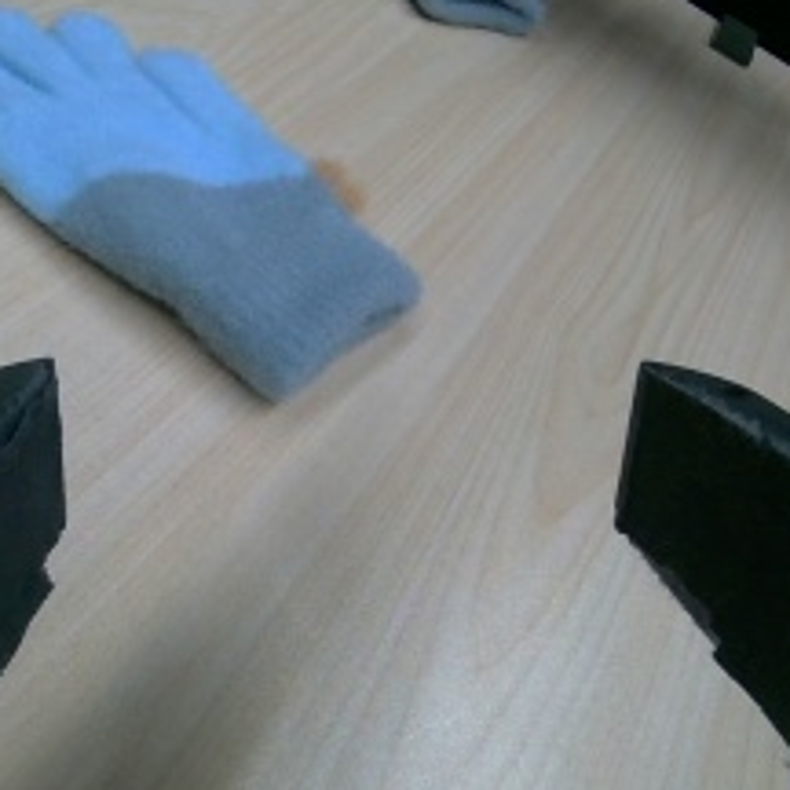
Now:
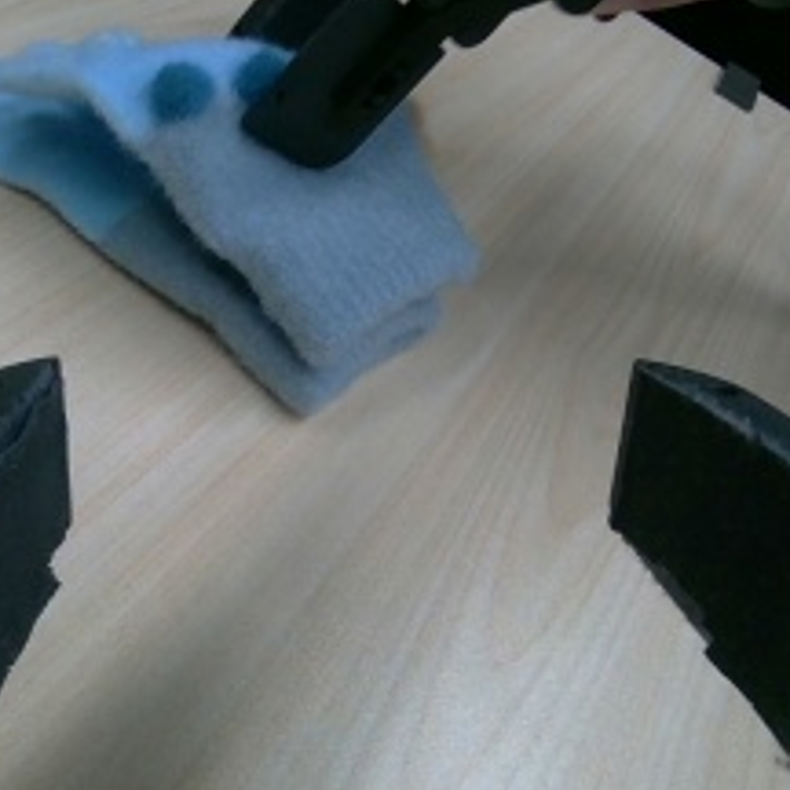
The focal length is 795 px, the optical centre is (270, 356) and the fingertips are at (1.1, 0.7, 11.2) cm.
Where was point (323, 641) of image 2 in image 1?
[299, 645]
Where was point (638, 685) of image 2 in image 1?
[630, 684]
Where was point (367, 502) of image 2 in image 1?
[343, 496]
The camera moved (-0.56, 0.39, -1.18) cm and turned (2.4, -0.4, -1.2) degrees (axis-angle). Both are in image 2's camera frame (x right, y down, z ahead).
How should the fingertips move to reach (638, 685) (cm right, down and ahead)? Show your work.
Match in image 1: (630, 684)
Lens distortion: small
Without the rotation = (630, 684) rotated by (-2.4, 0.4, 1.2) degrees = (636, 733)
Disparity in y = 733 − 685 = 48 px
Pixels from centre = 733 − 356 = 377 px
Depth = (focal length × move down − pixels from centre × move ahead) / disparity = (795 × 0.39 − 377 × (-1.18)) / 48 = (310.05 − (-444.86)) / 48 = 754.91 / 48 = 15.7 cm
Right of the camera = (x − centre x) × depth / focal length = (638 − 270) × 15.7 / 795 = 7.3 cm
Down from the camera = (y − centre y) × depth / focal length = (685 − 356) × 15.7 / 795 = 6.5 cm
Offset = (right, down, depth) − fingertips = (7.3, 6.5, 15.7) − (1.1, 0.7, 11.2) = (6.2, 5.8, 4.5) cm
If I closed now, would that point be between the fingertips? no
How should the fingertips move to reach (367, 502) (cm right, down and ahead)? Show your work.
Match in image 1: (343, 496)
Lens distortion: small
Without the rotation = (343, 496) rotated by (-2.4, 0.4, 1.2) degrees = (346, 532)
Disparity in y = 532 − 502 = 30 px
Pixels from centre = 532 − 356 = 176 px
Depth = (focal length × move down − pixels from centre × move ahead) / disparity = (795 × 0.39 − 176 × (-1.18)) / 30 = (310.05 − (-207.68)) / 30 = 517.73 / 30 = 17.3 cm
Right of the camera = (x − centre x) × depth / focal length = (367 − 270) × 17.3 / 795 = 2.1 cm
Down from the camera = (y − centre y) × depth / focal length = (502 − 356) × 17.3 / 795 = 3.2 cm
Offset = (right, down, depth) − fingertips = (2.1, 3.2, 17.3) − (1.1, 0.7, 11.2) = (1.0, 2.5, 6.1) cm
If I closed now, would that point be between the fingertips? no
